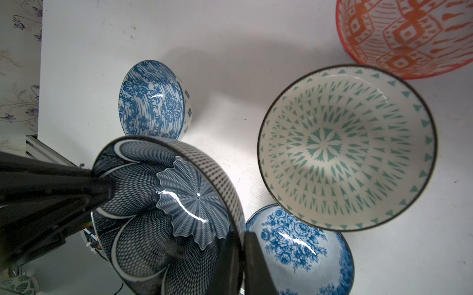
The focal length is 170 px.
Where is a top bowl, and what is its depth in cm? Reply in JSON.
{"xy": [347, 139], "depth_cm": 15.7}
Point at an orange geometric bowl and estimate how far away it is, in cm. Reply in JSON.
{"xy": [409, 37], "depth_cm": 16.2}
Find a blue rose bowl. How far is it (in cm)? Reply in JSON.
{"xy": [306, 253], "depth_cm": 21.4}
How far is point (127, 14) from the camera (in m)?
0.283
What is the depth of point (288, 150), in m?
0.171
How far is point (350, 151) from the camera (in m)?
0.157
